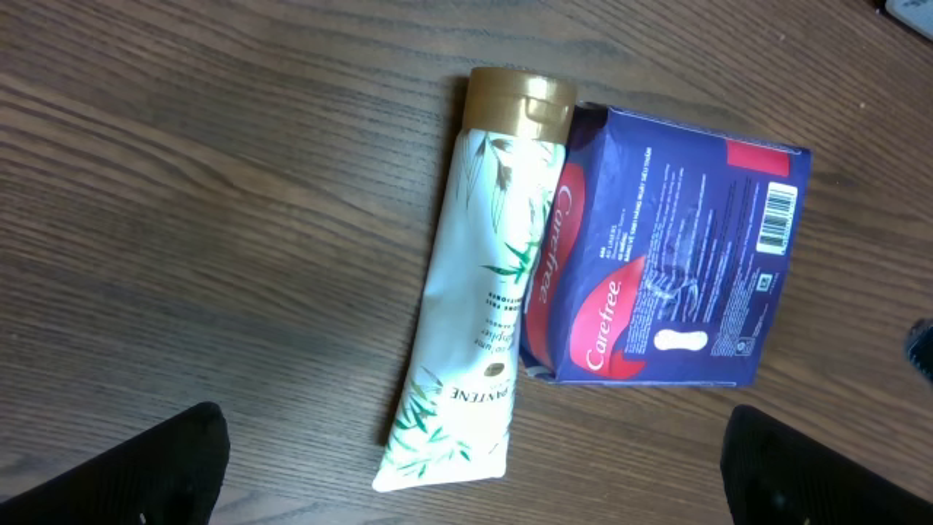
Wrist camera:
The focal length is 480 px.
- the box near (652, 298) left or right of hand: right
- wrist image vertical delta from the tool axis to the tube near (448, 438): down: 10.4 cm
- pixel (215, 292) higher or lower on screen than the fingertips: higher
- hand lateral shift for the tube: left: 0.9 cm
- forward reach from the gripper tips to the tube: 9.8 cm
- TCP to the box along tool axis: 11.1 cm
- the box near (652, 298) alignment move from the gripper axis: right: 8.2 cm and down: 3.4 cm
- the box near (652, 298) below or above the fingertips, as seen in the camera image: above
